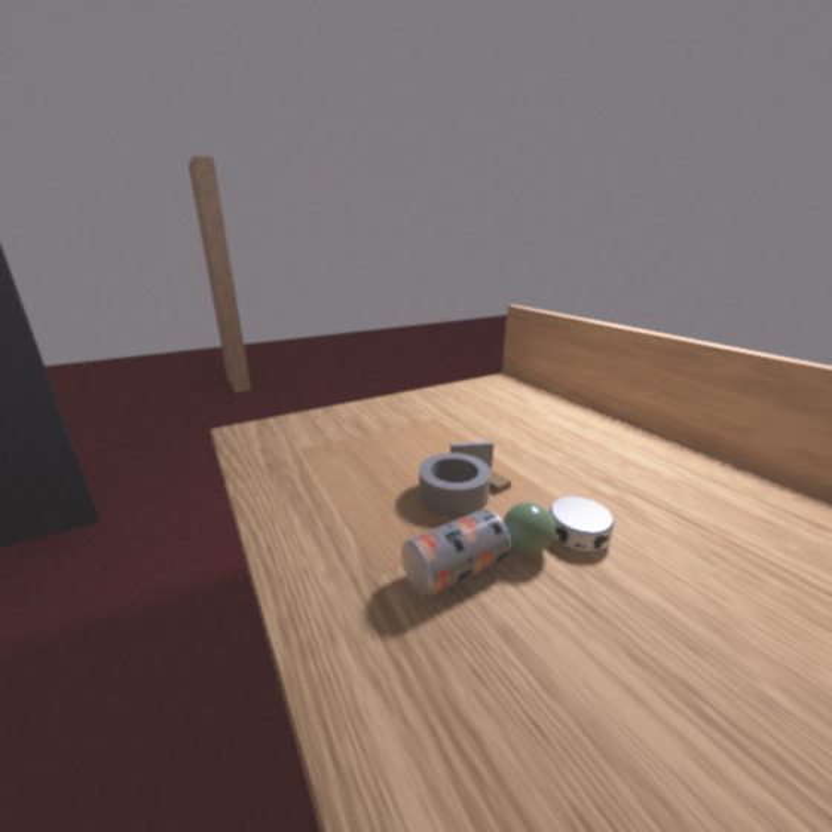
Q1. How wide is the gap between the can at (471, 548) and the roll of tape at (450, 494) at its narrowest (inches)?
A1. 2.1in.

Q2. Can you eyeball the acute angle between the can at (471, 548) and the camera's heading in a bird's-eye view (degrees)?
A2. 58 deg.

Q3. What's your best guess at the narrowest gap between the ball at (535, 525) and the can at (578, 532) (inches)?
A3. 0.4in.

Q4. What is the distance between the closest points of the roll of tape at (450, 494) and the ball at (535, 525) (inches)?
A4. 2.4in.

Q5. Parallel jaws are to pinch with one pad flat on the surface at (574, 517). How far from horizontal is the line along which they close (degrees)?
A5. 90 deg.

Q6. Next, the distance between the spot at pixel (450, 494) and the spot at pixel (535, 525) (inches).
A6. 5.3in.

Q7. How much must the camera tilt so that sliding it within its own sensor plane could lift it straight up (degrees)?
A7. 23 deg.

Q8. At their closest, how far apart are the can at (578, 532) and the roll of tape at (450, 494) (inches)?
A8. 3.7in.

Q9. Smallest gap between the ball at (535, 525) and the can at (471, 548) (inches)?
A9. 0.5in.

